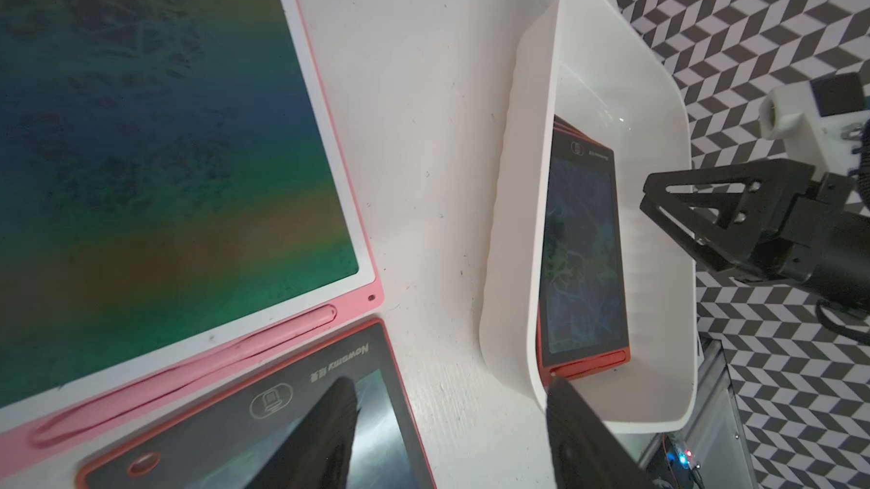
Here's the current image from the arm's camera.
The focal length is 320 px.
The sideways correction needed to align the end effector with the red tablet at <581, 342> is 5.3 inches right.
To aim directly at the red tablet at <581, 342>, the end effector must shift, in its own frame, down.
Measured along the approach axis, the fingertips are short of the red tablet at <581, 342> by 6.0 inches.
